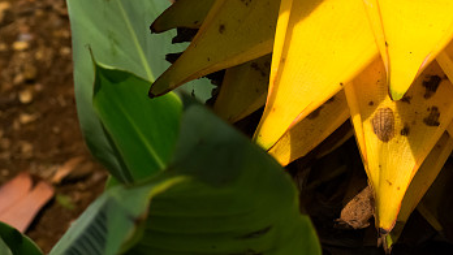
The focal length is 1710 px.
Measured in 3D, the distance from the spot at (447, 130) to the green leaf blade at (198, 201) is 4.2 inches.
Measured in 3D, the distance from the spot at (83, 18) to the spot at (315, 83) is 12.1 inches.
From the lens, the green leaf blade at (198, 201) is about 19.0 inches away.
